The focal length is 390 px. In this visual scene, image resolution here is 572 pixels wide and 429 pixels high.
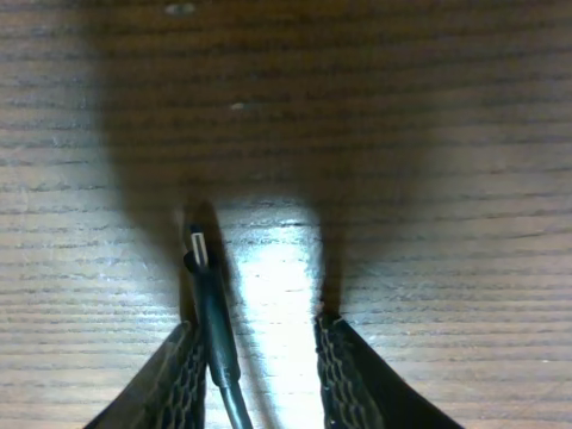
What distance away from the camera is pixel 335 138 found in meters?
0.071

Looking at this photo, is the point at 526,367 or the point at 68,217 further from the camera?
the point at 526,367

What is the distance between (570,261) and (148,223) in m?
0.091

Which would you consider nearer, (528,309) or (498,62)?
(498,62)

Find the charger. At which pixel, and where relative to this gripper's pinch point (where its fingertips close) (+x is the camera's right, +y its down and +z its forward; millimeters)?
[207, 298], offset (-7, -16, -10)

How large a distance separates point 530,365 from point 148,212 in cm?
10.5

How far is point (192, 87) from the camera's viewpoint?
65 millimetres

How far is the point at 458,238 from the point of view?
8.5 centimetres

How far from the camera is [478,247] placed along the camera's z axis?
8.6cm

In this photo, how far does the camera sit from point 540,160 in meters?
0.076

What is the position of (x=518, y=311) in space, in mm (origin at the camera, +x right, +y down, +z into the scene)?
(55, 23, 97)

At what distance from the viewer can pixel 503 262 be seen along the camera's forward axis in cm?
8.9

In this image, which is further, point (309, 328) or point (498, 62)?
point (309, 328)

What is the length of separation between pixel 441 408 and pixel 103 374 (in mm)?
97

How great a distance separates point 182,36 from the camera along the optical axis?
0.060 m

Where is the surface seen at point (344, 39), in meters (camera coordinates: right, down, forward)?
(0.009, -0.028, 0.063)

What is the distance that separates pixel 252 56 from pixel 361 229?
4.1 cm

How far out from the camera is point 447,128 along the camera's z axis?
2.82 inches
